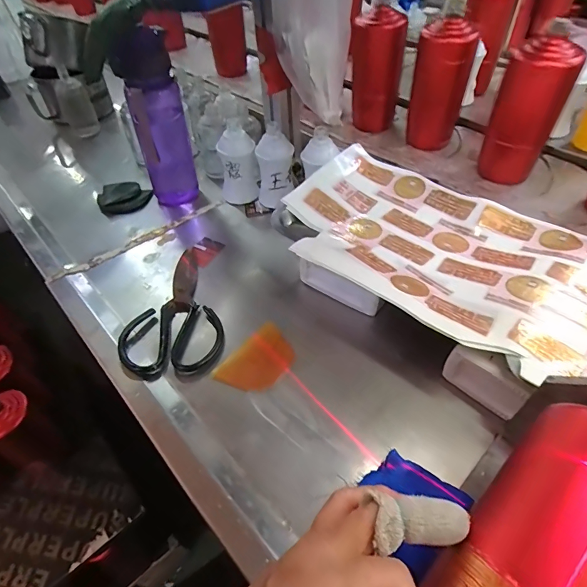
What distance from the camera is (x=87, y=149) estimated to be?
29.06 inches

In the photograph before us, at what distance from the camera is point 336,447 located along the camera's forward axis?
0.352 m

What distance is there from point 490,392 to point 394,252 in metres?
0.178

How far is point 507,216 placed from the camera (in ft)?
1.521

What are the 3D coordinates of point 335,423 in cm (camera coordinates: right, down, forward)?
(3.9, 12.0, 36.2)

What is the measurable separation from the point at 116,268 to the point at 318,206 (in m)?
0.270

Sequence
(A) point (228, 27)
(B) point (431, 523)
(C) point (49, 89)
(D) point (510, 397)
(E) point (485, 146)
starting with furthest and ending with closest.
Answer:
(A) point (228, 27), (C) point (49, 89), (E) point (485, 146), (D) point (510, 397), (B) point (431, 523)

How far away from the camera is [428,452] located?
1.160 feet

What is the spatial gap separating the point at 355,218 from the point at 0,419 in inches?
22.52

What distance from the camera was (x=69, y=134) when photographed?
723mm

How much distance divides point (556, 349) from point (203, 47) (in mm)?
1119

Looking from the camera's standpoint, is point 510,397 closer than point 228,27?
Yes

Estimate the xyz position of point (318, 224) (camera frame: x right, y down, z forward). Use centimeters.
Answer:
(3.0, -8.4, 47.8)

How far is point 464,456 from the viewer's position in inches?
13.61

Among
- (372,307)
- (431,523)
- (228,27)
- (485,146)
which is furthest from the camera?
(228,27)

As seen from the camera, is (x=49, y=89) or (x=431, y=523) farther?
(x=49, y=89)

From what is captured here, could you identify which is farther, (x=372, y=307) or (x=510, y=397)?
(x=372, y=307)

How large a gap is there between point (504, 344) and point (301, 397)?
18.8cm

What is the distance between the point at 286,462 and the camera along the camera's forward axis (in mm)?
341

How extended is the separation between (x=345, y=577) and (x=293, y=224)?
372 mm

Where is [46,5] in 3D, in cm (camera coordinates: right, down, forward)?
(-83.0, -96.9, 131.4)

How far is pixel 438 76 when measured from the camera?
0.557m

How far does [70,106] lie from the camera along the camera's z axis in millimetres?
677
